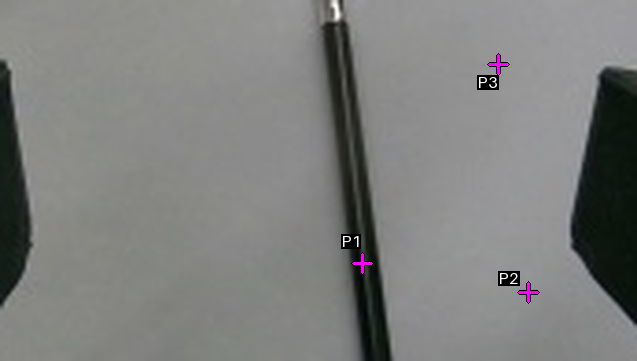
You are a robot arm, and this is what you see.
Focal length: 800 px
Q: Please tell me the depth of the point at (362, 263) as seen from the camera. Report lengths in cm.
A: 17.0cm
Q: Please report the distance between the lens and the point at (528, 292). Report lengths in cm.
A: 17.4cm
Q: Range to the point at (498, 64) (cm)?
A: 18.7cm
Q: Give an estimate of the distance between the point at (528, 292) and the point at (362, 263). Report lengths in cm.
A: 3.6cm
